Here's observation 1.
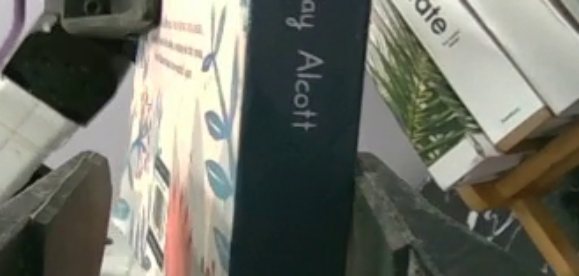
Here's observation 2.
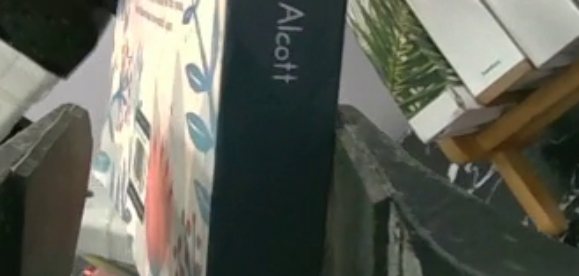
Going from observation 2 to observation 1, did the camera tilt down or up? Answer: up
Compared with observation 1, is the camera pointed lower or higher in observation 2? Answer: lower
